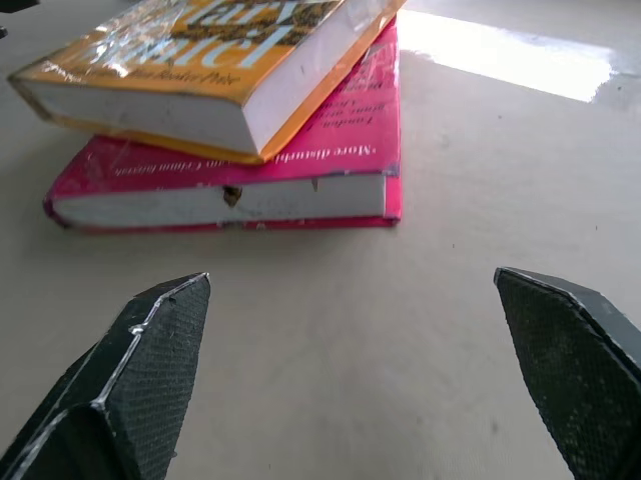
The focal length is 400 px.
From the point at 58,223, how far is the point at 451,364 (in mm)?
184

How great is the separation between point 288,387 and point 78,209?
0.410ft

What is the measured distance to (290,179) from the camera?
0.502 ft

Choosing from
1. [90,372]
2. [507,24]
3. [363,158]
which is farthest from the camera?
[507,24]

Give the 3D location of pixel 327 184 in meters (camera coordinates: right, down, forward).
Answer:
(0.005, -0.022, 0.154)

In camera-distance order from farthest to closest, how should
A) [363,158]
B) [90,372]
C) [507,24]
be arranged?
[507,24]
[363,158]
[90,372]

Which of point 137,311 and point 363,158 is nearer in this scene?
point 137,311

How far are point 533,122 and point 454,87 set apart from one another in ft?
0.172

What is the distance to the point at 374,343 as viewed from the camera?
0.134 metres

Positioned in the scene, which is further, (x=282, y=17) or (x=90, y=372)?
(x=282, y=17)

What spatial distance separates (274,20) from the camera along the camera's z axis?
18.8 cm

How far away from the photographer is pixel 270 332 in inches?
5.62

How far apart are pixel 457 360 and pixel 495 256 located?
0.046m

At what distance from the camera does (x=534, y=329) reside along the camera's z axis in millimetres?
83

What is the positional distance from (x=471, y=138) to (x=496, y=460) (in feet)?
0.483

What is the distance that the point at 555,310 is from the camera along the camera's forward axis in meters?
0.075

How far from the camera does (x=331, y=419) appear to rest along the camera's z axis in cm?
12.0

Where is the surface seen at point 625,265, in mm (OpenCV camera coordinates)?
(110, 9, 138)

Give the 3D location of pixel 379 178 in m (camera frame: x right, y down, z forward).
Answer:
(0.024, -0.023, 0.149)

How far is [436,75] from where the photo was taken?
0.791 ft

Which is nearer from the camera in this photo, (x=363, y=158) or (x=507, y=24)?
(x=363, y=158)

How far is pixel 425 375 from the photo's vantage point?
0.124 m

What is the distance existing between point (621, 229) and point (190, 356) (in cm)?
16.0
